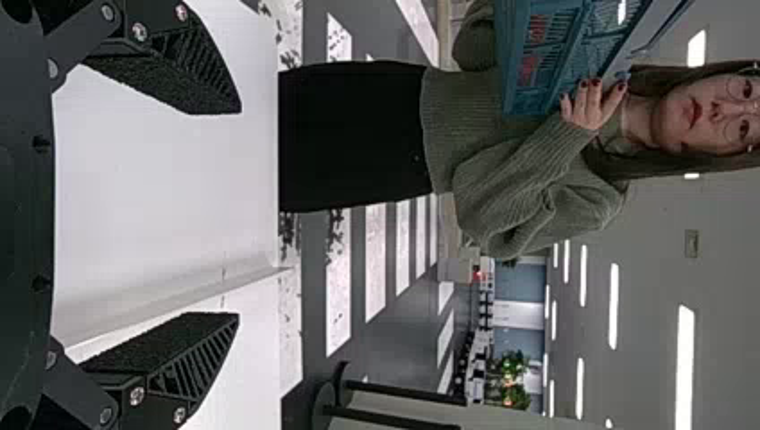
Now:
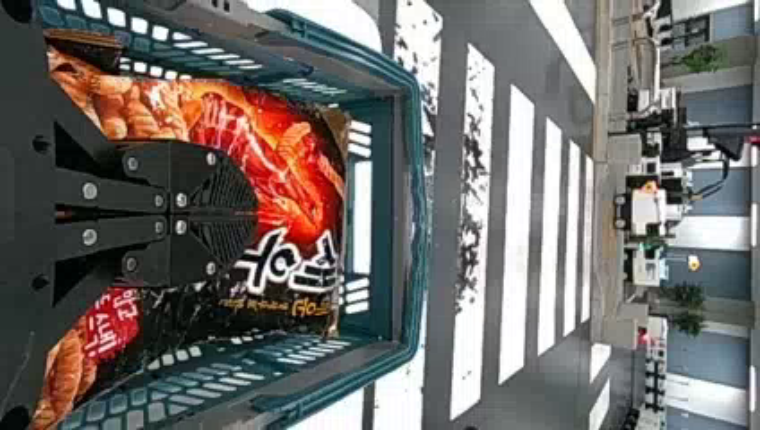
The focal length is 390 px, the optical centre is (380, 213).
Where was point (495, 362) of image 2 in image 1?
[362, 306]
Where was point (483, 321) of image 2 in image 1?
[350, 271]
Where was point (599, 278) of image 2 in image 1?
[444, 228]
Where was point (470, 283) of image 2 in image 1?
[337, 237]
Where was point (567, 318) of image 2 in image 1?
[418, 265]
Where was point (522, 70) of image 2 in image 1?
[376, 42]
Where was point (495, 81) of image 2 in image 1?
[352, 51]
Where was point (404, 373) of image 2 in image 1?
[284, 321]
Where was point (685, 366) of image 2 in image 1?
[506, 292]
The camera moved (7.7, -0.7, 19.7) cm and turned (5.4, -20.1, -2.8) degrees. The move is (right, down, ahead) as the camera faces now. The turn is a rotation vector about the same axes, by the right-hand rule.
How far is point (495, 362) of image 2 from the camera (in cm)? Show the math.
In image 1: (362, 306)
Lens distortion: small
Without the rotation = (362, 306) rotated by (-5.4, 20.1, 2.8) degrees = (498, 354)
Parallax in y = 354 − 362 = -8 px, too small to triangulate
Estimated depth ≈ 277.3 cm
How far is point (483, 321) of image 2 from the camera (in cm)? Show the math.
In image 1: (350, 271)
Lens distortion: small
Without the rotation = (350, 271) rotated by (-5.4, 20.1, 2.8) degrees = (486, 314)
Parallax in y = 314 − 321 = -7 px, too small to triangulate
Estimated depth ≈ 259.4 cm
